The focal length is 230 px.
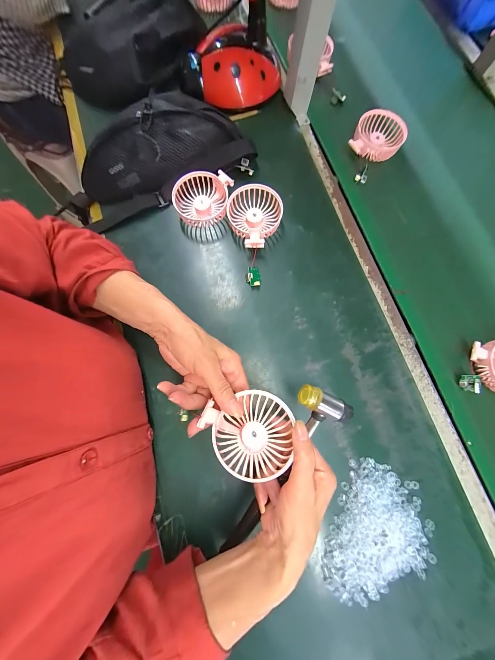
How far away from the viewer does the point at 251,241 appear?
0.353 metres

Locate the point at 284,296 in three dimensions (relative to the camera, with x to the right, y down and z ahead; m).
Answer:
(0.060, -0.054, 0.367)

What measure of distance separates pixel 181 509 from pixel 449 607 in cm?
36.1

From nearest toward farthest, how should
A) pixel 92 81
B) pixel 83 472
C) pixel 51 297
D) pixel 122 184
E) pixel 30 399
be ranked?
1. pixel 30 399
2. pixel 83 472
3. pixel 51 297
4. pixel 122 184
5. pixel 92 81

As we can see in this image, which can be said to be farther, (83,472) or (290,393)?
(290,393)

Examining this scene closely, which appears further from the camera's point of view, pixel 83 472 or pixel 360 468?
pixel 360 468

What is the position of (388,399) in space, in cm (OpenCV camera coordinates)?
(20.7, 10.2, 33.3)

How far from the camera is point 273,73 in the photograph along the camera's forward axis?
0.419 metres

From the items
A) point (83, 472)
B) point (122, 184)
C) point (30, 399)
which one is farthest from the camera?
point (122, 184)

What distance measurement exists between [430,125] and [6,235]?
2.859 ft

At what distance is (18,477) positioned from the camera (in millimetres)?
158

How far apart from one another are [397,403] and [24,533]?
417mm

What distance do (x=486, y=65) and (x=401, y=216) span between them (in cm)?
38.7

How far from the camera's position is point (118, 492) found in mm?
228

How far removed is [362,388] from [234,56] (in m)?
0.598

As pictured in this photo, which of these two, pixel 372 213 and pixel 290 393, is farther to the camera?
pixel 372 213

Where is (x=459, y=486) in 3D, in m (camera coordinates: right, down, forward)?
(0.291, 0.215, 0.311)

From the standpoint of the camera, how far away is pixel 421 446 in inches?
12.74

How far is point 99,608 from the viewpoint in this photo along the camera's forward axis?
202 mm

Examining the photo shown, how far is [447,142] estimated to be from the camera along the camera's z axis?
549 millimetres

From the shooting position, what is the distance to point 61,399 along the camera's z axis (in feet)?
0.655

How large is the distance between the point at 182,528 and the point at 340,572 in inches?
8.28

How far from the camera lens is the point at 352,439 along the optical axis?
12.79 inches
